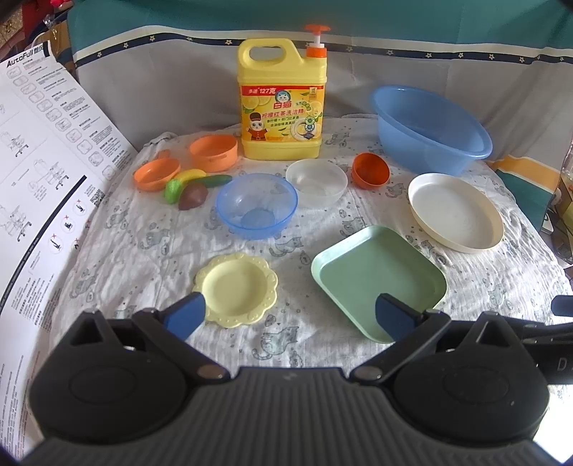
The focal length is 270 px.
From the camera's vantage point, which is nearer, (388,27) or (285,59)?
(285,59)

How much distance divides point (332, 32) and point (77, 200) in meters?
0.621

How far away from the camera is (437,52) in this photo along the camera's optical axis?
1.410 feet

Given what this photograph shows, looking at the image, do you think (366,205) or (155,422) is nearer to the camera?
(155,422)

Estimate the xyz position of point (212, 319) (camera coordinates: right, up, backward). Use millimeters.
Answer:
(-82, -95, -267)

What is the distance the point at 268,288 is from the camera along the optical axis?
0.293 meters

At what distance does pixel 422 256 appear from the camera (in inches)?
12.35

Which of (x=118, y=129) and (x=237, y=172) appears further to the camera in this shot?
(x=118, y=129)

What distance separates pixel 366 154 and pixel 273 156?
168 millimetres

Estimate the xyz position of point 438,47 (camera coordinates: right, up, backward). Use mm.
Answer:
(333, 406, -419)

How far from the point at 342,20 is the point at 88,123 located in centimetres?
62.5

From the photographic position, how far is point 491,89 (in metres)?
0.450

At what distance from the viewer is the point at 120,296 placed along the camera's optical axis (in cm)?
28.3

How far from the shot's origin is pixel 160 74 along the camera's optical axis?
0.491 meters

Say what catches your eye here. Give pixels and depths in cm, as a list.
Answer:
- large blue basin (430, 129): 55.8 cm
- small orange bowl (371, 170): 43.3 cm
- round white plate (454, 212): 39.4 cm
- green square plate (377, 277): 30.9 cm
- small yellow scalloped plate (237, 288): 29.9 cm
- blue bowl (256, 205): 39.6 cm

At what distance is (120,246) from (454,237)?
509 millimetres

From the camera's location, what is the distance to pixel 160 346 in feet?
0.229

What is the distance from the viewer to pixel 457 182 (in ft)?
1.414
